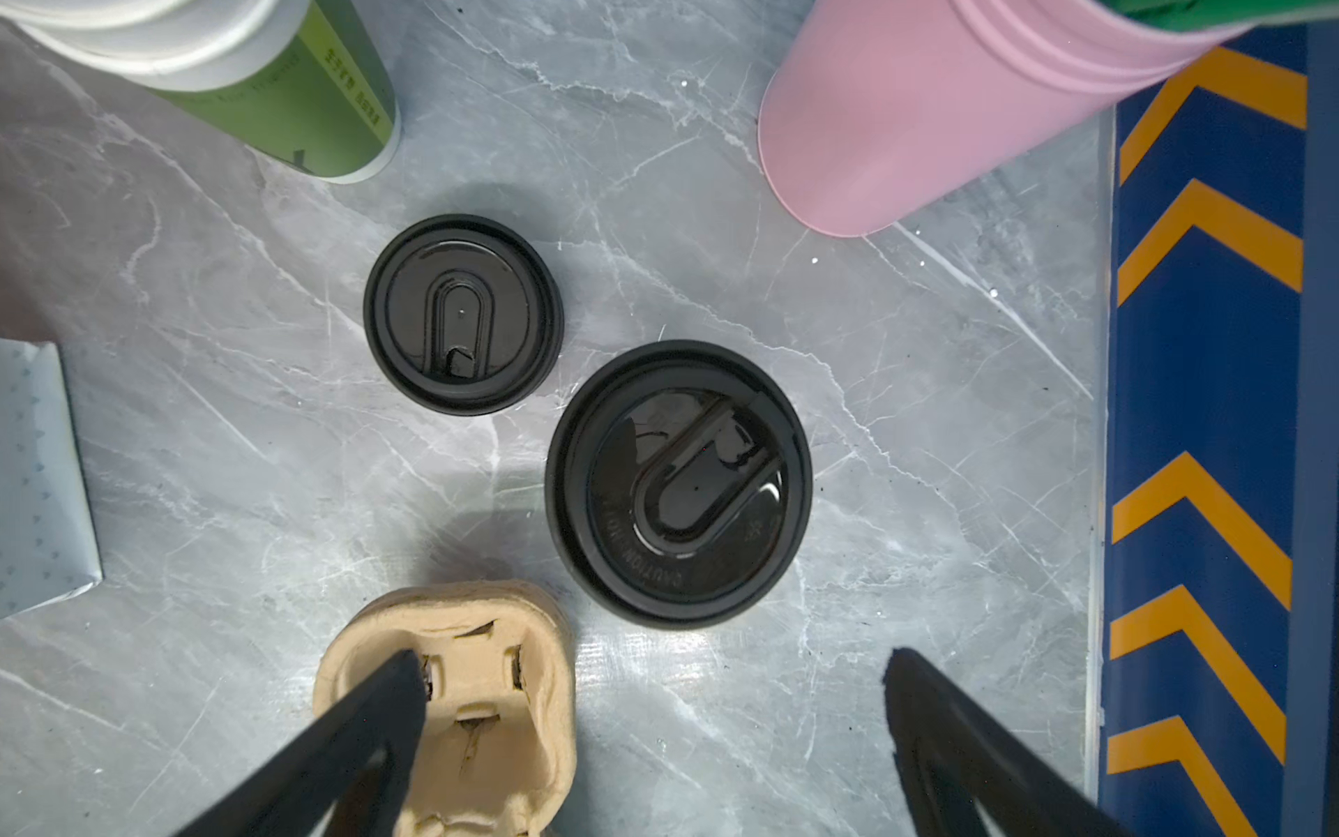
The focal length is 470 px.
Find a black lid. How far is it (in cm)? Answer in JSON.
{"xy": [681, 472], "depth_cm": 14.2}
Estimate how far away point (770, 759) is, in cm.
28.0
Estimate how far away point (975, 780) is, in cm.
7.0
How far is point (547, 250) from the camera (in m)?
0.255
